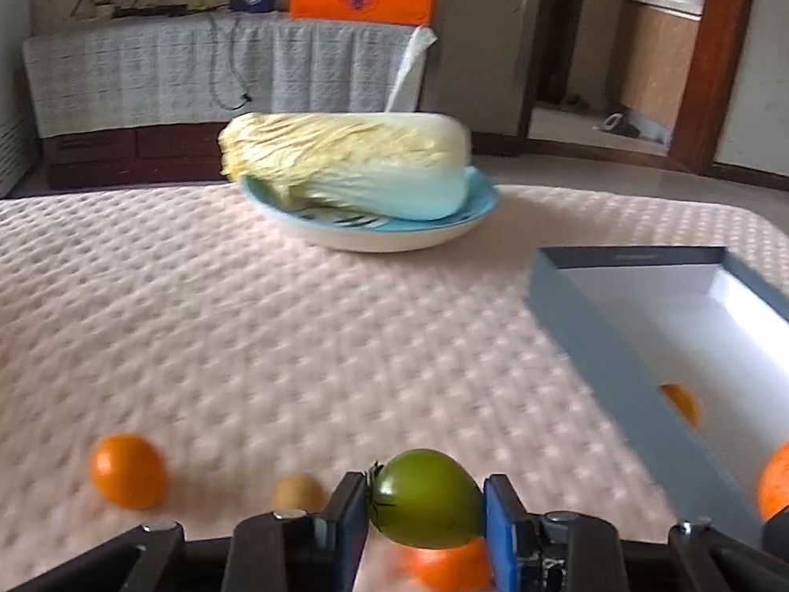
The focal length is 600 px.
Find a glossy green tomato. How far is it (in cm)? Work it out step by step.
Location: (426, 502)
Edges: (425, 449), (428, 547)
Span in the image = sqrt((428 - 425)^2 + (547 - 449)^2) = 98 px
Actual span: about 2.5 cm
Distance from the camera = focal length * actual span / span in the image = 600 * 2.5 / 98 = 15.3 cm
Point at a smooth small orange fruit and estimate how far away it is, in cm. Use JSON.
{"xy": [125, 466], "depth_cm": 21.0}
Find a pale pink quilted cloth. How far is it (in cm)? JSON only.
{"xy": [15, 334], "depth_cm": 29.7}
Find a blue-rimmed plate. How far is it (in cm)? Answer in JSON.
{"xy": [369, 233], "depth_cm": 39.1}
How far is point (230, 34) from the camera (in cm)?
142.6
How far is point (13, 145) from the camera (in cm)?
147.0
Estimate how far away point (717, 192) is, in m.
2.391
